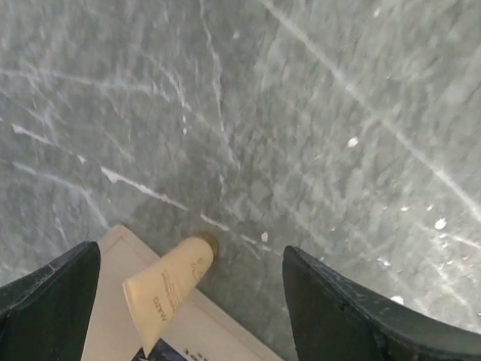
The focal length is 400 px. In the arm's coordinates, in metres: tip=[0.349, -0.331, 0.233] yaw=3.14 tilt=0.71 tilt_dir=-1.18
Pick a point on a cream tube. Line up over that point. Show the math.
Cream tube: pixel (169, 291)
Where the gripper would land: (277, 167)
Error right in the image ≈ -0.062 m
Error up in the image ≈ -0.080 m
Image right, in the arm's axes = (cos(yaw), sin(yaw)) = (cos(3.14), sin(3.14)) = (-1.000, 0.002)
Image up, in the arm's axes = (-sin(yaw), cos(yaw)) = (-0.002, -1.000)
Move = error right * image right + error up * image up = -0.062 * (-1.000, 0.002) + (-0.080) * (-0.002, -1.000) = (0.062, 0.080) m
Target = tip + move = (0.349, -0.331) + (0.062, 0.080) = (0.411, -0.251) m
Length of the move = sqrt(0.062^2 + 0.080^2) = 0.101 m
Lined up already (within 0.02 m)? 0.101 >= 0.02, so no
